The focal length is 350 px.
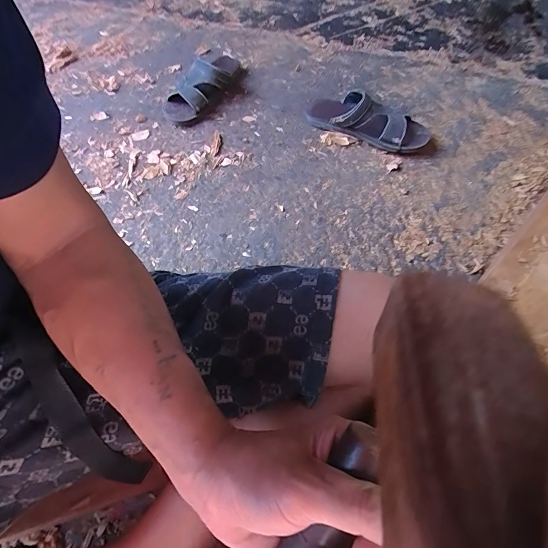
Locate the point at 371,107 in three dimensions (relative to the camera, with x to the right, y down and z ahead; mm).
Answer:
(176, -299, 626)

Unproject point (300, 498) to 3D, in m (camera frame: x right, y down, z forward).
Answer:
(0.013, 0.114, 0.177)

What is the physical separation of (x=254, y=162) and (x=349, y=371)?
49.2cm

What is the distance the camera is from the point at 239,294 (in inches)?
13.02

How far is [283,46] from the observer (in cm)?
82.9

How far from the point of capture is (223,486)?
19.9cm

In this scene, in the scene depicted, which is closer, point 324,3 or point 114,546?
point 114,546

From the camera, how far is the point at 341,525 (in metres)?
0.173

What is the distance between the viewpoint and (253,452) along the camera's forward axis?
0.207 meters

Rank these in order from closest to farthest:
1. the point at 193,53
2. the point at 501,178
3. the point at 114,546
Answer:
1. the point at 114,546
2. the point at 501,178
3. the point at 193,53

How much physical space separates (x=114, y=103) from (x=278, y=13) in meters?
0.499

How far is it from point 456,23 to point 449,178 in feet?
1.562

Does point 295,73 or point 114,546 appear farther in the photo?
point 295,73

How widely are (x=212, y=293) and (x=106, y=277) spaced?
0.335 ft

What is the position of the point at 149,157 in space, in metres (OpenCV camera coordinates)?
(-0.249, -0.233, 0.695)

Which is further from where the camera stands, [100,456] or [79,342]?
[100,456]

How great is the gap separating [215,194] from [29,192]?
43.7 cm

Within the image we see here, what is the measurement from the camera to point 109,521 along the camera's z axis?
1.305ft

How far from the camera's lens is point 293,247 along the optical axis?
57.9cm

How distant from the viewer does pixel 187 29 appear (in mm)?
903

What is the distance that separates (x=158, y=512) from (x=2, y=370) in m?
0.208

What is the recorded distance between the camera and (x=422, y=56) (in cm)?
80.2

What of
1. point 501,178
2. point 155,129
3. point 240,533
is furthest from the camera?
point 155,129
